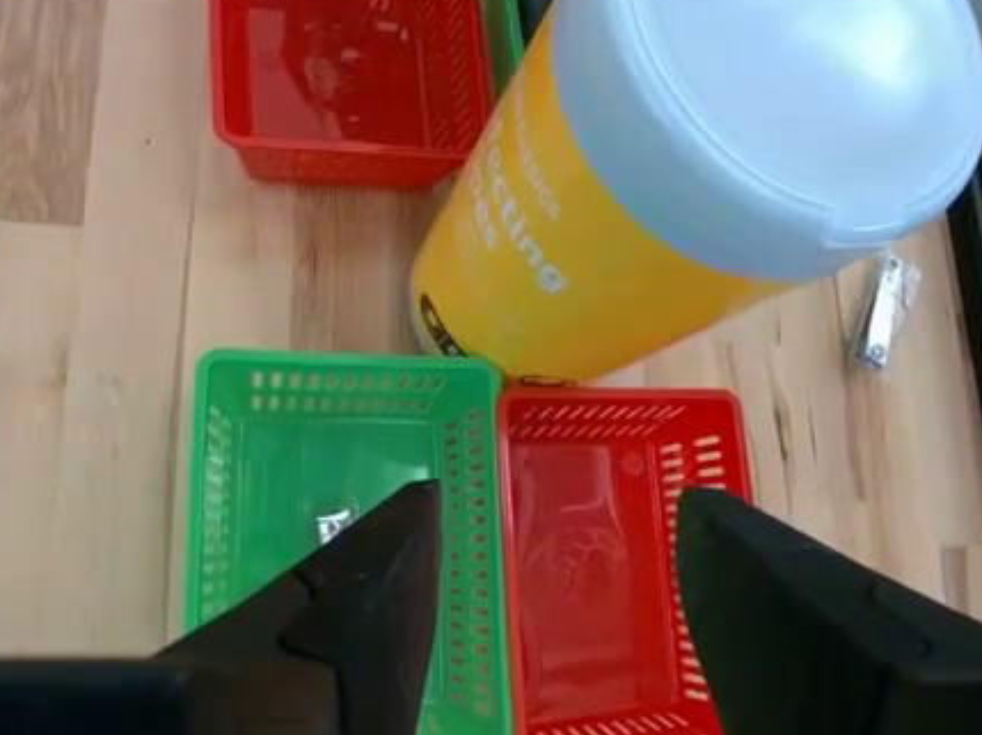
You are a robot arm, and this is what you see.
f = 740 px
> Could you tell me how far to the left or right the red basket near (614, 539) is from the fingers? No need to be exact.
5 centimetres right
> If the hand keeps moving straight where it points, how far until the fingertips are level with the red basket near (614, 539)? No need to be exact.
21 centimetres
